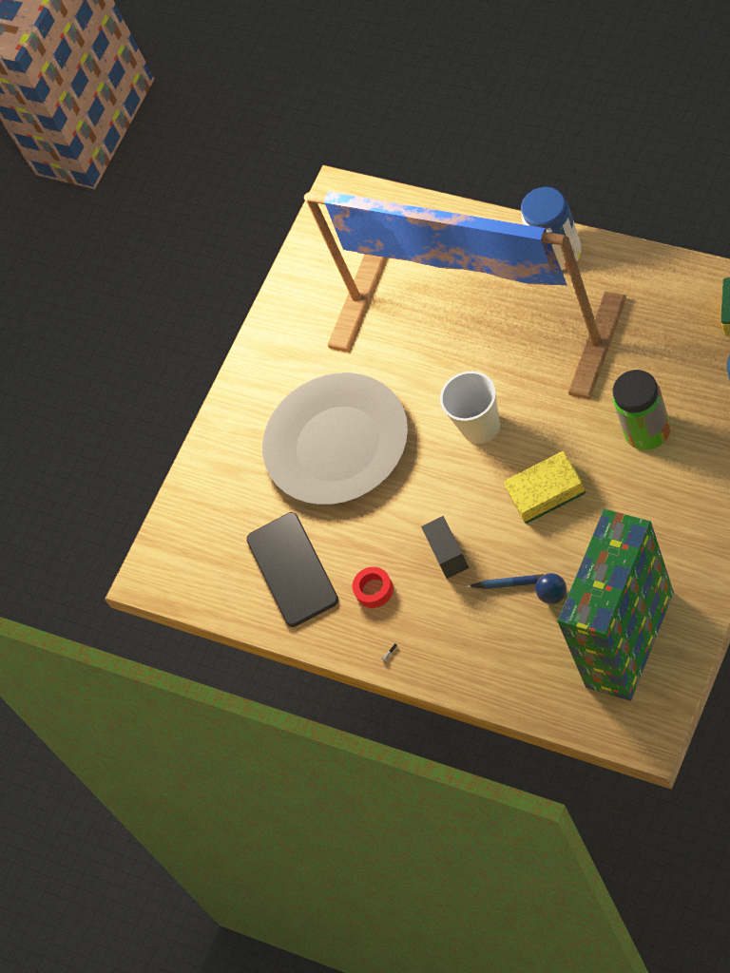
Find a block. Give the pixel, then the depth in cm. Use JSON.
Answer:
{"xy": [445, 546], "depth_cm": 312.2}

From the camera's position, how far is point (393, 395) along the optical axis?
128.93 inches

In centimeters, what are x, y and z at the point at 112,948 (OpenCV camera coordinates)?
(-40.8, 74.8, 393.8)

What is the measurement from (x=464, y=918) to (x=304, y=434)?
2.237 feet

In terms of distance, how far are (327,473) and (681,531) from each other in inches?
19.24

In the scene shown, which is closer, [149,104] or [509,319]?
[509,319]

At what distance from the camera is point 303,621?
316.8 centimetres

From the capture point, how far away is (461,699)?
3064 millimetres

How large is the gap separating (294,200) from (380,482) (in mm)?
1448

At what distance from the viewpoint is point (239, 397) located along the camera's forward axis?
11.028ft

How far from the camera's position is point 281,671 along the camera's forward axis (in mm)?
4098

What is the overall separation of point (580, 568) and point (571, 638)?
8.3cm

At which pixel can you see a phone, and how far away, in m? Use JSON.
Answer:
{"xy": [292, 569], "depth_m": 3.203}

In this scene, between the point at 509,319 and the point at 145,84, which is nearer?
the point at 509,319

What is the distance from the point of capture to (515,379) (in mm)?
3265

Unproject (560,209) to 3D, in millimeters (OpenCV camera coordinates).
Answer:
(259, -367, 3229)

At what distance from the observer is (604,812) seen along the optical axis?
383.9 centimetres

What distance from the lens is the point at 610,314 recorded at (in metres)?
3.261
